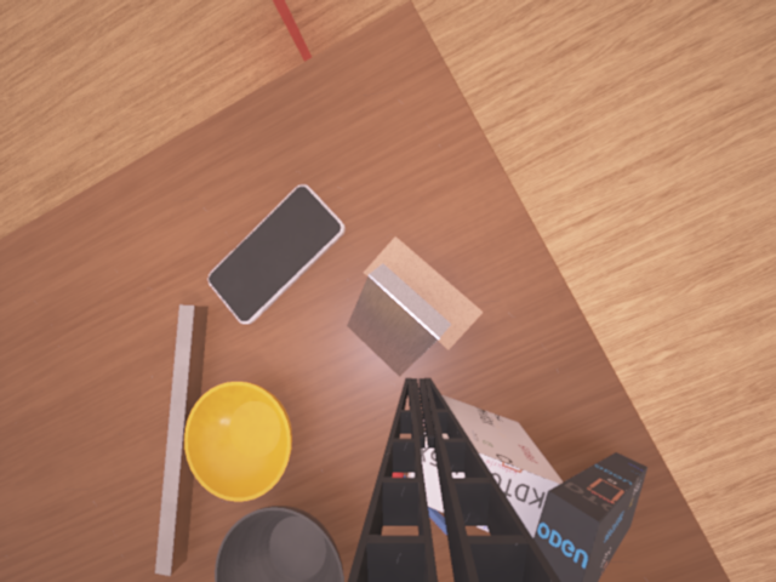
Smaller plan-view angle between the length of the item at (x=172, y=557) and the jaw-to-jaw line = 87°
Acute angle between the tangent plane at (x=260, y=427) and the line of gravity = 90°
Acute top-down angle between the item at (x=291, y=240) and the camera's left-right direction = 43°
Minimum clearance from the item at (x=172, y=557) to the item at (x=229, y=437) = 1.7 centimetres
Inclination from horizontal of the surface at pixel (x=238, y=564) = 55°
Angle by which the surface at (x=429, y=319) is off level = 37°
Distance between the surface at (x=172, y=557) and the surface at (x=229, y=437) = 11.9 centimetres
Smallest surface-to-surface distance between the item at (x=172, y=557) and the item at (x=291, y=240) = 1.9 centimetres
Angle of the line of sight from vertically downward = 10°
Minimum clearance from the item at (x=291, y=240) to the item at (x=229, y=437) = 5.9 centimetres
